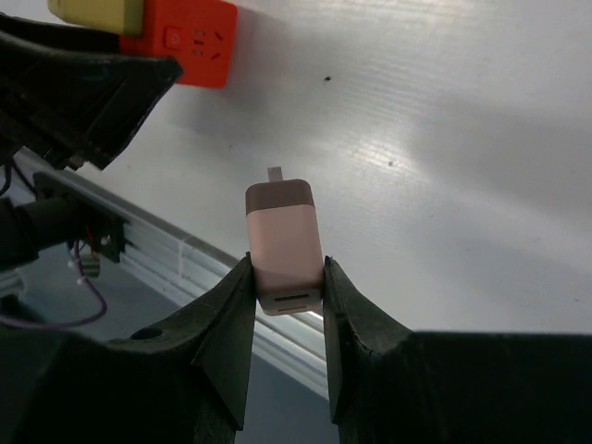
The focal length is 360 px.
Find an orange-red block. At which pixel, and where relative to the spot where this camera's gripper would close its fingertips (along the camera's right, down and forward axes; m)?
[200,46], offset (-0.066, -0.139, 0.101)

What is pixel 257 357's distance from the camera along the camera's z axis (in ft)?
0.198

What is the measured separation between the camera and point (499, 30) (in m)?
0.194

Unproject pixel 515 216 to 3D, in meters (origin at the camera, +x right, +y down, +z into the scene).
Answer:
(0.128, -0.002, 0.218)

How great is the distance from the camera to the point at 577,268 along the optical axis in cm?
20.8

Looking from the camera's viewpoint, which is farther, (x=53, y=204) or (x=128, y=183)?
(x=53, y=204)

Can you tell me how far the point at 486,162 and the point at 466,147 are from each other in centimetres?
1.4

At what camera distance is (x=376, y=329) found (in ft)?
0.250

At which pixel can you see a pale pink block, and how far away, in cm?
(284, 242), 13.1 cm

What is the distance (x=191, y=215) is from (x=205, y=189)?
0.042 metres

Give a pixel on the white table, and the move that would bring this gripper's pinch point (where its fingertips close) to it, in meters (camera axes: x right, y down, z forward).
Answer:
(445, 139), offset (0.094, -0.069, 0.076)

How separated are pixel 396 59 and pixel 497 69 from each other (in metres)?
0.059

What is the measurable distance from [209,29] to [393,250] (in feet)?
0.668

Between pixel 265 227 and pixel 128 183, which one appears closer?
pixel 265 227

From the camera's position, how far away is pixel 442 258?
0.250 metres

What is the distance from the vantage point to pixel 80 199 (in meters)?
0.468

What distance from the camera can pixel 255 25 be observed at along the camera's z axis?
27.1 cm

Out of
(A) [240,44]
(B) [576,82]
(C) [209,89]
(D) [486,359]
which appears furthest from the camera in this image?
(C) [209,89]

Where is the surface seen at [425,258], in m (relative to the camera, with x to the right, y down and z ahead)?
(0.087, 0.027, 0.257)

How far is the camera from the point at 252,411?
0.201 ft
